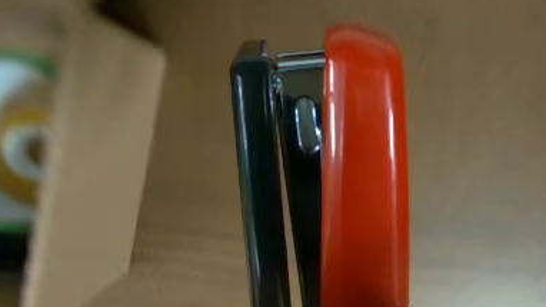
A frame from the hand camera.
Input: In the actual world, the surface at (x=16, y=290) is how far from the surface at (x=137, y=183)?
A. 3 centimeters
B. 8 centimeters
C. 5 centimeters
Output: B
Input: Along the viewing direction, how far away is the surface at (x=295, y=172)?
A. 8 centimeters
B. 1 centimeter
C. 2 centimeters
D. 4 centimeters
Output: A
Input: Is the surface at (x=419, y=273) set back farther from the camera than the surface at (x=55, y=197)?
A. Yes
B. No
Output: A
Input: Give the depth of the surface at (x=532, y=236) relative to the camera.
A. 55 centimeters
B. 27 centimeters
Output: B
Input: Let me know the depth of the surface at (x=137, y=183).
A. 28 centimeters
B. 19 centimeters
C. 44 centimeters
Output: A
